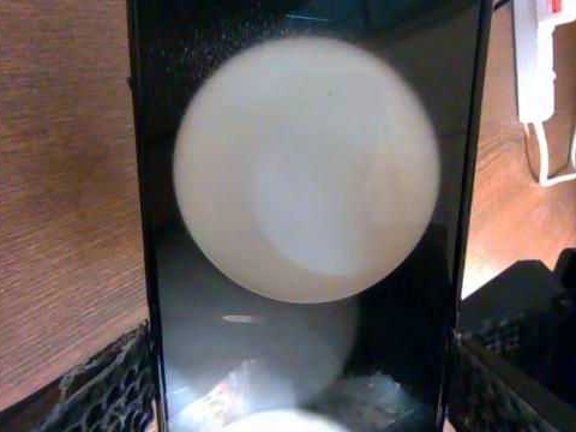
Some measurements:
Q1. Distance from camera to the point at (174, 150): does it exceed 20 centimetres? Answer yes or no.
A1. No

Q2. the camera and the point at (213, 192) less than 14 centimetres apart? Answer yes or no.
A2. Yes

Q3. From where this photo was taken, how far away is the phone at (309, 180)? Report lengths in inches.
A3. 3.2 inches

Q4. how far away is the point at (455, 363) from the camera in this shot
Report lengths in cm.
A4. 9.2 centimetres

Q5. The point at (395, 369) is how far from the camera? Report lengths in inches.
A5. 3.7 inches

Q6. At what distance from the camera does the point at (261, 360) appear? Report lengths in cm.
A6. 9.2 centimetres

